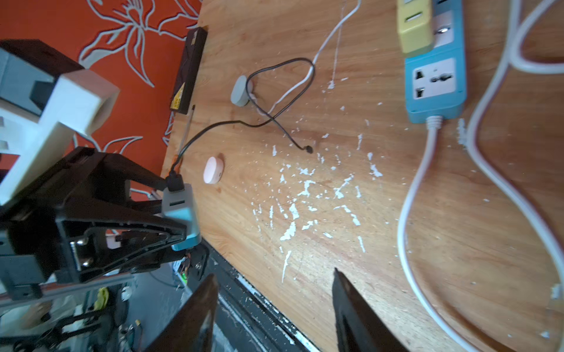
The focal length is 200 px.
Give the lateral move that would center the gripper on the blue power strip located at [435, 71]. (in metres) Roughly is fine.
0.16 m right

What lateral and vertical jog brings the TCP onto the line toward the adapter located at [421, 12] (metres)? Roughly is fine.
0.13 m right, 0.13 m up

So how far away from us is the blue power strip located at [435, 71] in this picture (metres)? Roughly is fine.
0.20 m

How far must the end effector move forward until its tips are level with the adapter located at [421, 12] (metres)? Roughly is fine.
0.16 m

Which way, up or down in its own camera frame, should the end effector shift to point directly at the blue power strip located at [435, 71]?
Up

